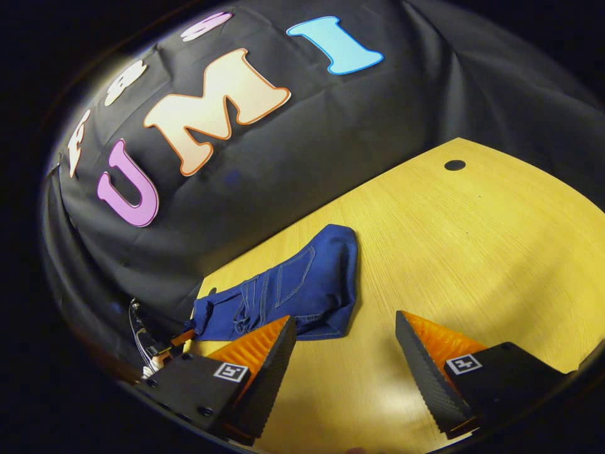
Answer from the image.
nearer the camera? the waist located at <255, 299> or the surface at <486, 323>
1: the surface at <486, 323> 2: the waist located at <255, 299>
-> 1
Looking at this photo, would you say the surface at <495, 331> is nearer to the camera than the surface at <454, 132>?
1: Yes 2: No
-> 1
Is it the surface at <339, 333> or the surface at <302, 276> that's closer to the camera?
1: the surface at <302, 276> 2: the surface at <339, 333>
-> 2
Depth of the surface at <363, 210> from the viewer?
1: 28.5 cm 2: 48.2 cm
-> 2
How far apart are the surface at <198, 113> and the waist located at <255, 299> in real space, point to point?
1: 171.4 cm 2: 56.2 cm 3: 98.1 cm
-> 2
Tell me the distance between the camera and the surface at <198, 113>.
1: 25.9 cm 2: 107.9 cm 3: 67.1 cm 4: 41.7 cm
-> 4
